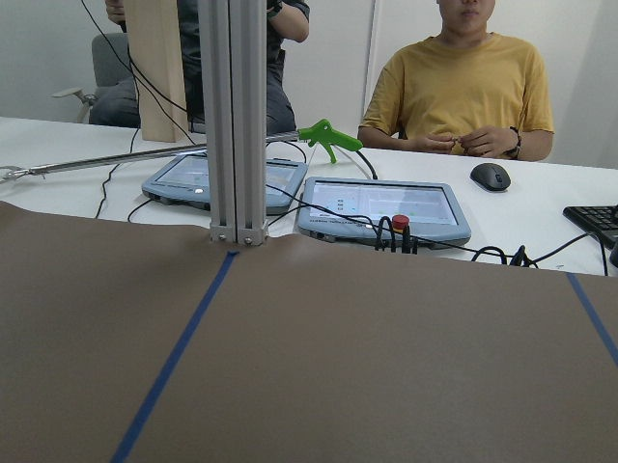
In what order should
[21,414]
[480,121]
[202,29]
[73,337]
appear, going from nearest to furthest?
1. [21,414]
2. [73,337]
3. [202,29]
4. [480,121]

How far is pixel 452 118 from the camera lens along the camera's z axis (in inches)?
52.43

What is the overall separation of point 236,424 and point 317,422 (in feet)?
0.202

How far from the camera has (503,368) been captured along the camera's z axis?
39.7 centimetres

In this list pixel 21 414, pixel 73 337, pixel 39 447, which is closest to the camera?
pixel 39 447

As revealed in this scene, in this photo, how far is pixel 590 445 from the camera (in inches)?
13.11

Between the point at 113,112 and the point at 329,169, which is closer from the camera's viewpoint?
the point at 329,169

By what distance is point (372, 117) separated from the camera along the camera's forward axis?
4.884 feet

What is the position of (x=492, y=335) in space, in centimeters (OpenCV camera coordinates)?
(17.8, 10.3, 43.5)

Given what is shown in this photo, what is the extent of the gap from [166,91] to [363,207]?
0.629 metres

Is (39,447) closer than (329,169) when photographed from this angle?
Yes

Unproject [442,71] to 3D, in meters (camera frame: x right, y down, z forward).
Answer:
(0.407, -0.487, 1.372)

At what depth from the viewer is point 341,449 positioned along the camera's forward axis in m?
0.323

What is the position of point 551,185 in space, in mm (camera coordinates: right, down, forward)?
(559, -103, 1033)

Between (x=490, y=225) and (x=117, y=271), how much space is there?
665mm

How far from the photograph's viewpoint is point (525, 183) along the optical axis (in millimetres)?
1032

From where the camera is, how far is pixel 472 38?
4.423 feet

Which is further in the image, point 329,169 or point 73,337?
point 329,169

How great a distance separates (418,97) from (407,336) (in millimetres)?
1128

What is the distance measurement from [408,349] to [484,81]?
1.149m

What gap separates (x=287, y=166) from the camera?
0.985m

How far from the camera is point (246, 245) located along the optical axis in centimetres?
55.1

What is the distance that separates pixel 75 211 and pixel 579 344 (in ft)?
2.696
